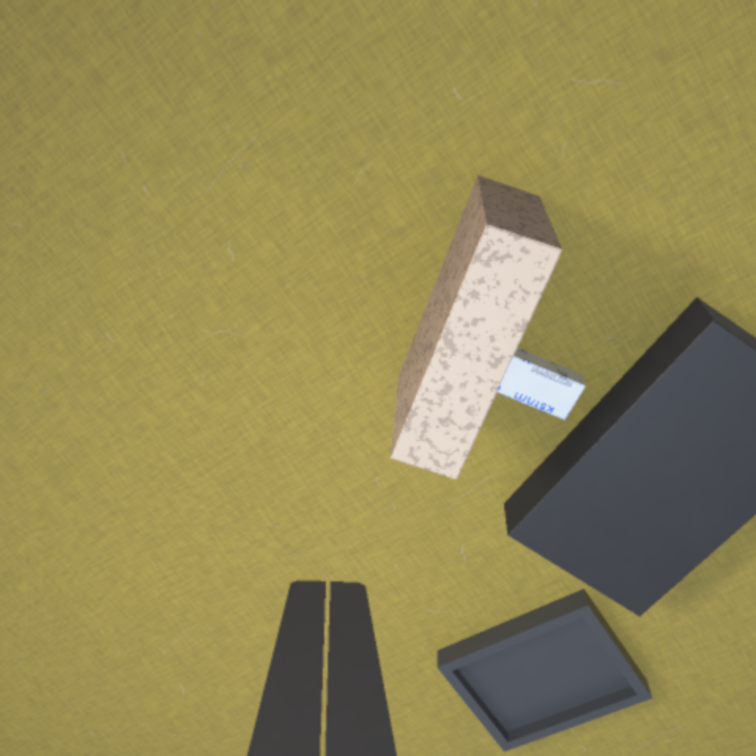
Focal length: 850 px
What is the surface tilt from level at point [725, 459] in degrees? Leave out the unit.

0

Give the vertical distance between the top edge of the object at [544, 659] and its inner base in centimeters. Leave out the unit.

0.9

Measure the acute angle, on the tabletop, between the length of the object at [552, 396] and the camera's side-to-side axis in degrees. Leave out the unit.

23

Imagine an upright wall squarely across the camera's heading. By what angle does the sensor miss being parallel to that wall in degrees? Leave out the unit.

64

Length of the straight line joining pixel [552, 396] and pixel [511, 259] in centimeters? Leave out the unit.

13.0

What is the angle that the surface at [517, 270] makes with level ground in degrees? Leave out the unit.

0

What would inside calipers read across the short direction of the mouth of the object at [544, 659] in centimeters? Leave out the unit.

7.3

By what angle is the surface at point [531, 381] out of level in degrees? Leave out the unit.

0

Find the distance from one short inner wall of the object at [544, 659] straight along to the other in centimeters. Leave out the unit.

9.4

